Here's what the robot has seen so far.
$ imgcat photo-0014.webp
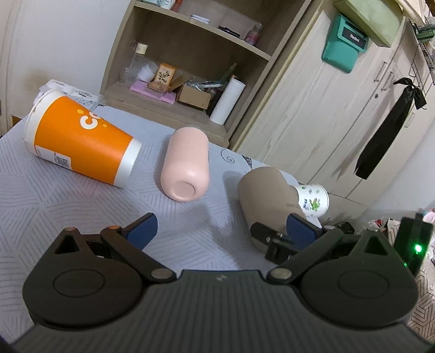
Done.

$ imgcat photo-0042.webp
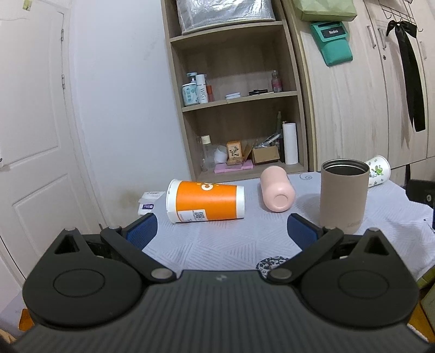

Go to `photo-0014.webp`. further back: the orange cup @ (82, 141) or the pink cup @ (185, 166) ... the pink cup
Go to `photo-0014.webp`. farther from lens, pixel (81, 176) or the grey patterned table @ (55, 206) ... pixel (81, 176)
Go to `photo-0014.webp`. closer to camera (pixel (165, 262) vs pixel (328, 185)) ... pixel (165, 262)
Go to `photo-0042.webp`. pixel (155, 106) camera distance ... 111.2 centimeters
